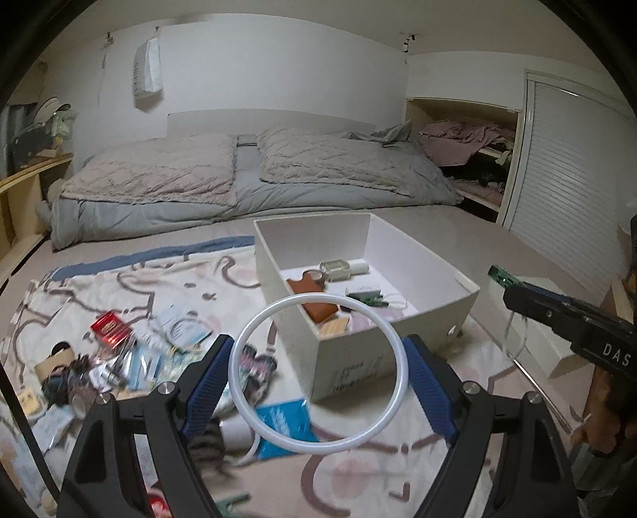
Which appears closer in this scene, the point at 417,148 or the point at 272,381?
the point at 272,381

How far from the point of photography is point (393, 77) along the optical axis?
110.9 cm

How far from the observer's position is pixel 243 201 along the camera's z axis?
78.8 centimetres

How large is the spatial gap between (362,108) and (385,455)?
5.020 ft

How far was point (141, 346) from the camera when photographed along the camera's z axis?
9.65 inches

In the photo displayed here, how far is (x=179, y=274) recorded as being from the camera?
439mm

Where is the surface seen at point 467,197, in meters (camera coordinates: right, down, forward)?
(0.795, -0.397, 1.071)

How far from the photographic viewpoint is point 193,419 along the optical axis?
63 millimetres

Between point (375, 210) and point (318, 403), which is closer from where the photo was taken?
point (318, 403)

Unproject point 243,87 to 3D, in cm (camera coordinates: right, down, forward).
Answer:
(-35.2, -88.7, 88.6)

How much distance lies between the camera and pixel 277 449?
7.70 inches

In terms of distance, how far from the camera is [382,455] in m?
0.201

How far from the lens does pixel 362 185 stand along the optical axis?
3.103 feet

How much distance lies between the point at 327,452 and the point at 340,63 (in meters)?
1.519

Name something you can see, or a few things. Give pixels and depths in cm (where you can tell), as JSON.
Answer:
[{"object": "clear little case", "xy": [334, 269]}, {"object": "patterned blanket", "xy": [151, 287], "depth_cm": 40.3}, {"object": "white ring", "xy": [318, 374]}, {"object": "white box", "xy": [401, 329]}]

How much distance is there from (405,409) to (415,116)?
167.8cm

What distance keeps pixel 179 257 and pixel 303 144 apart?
0.710 meters

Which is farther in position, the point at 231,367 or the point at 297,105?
the point at 297,105
